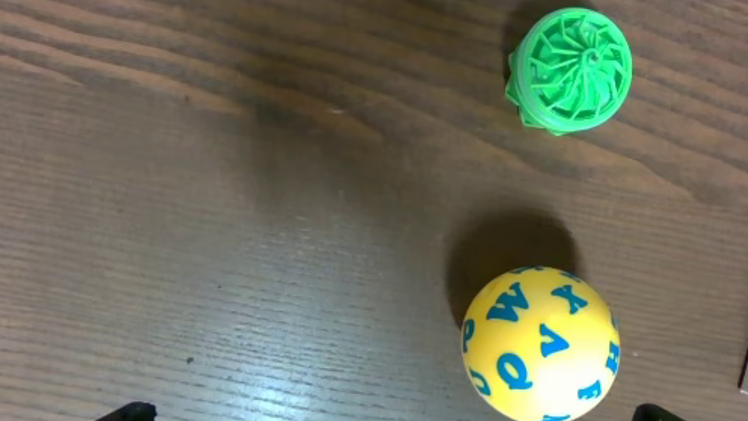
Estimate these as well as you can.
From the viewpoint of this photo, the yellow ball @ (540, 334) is 7.2 inches away.
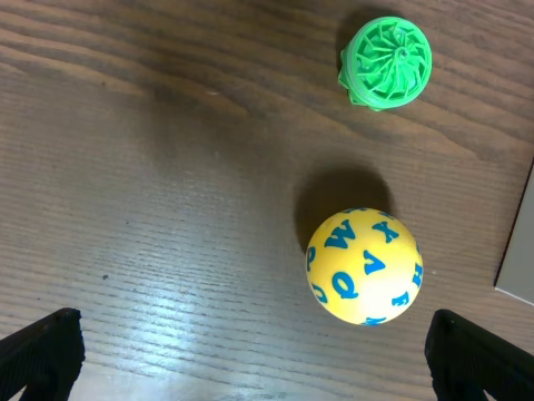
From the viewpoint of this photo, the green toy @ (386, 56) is 8.1 inches away.
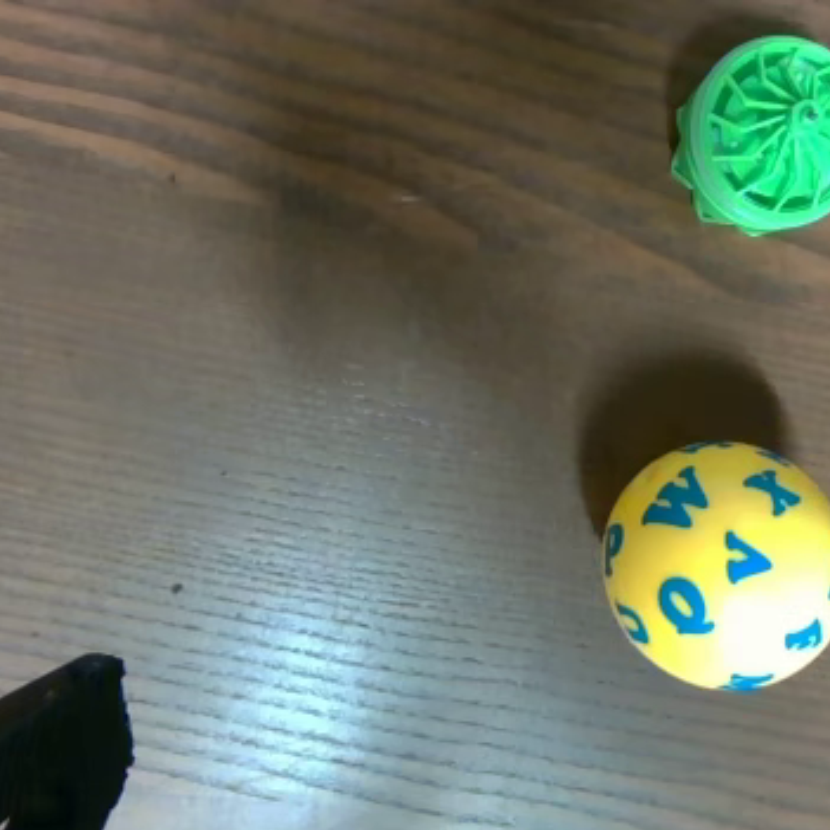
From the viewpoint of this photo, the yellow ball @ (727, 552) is 7.2 inches away.
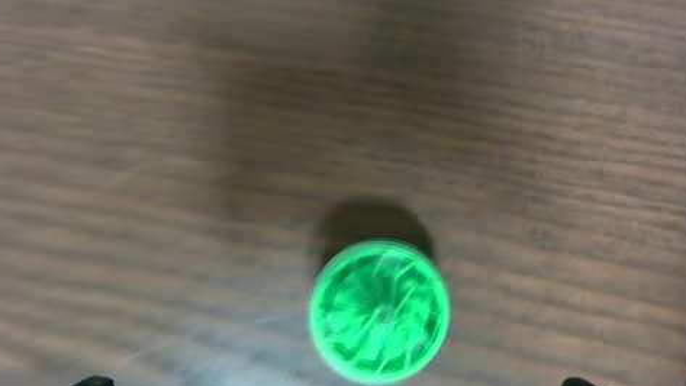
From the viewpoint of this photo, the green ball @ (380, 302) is 6.7 inches away.
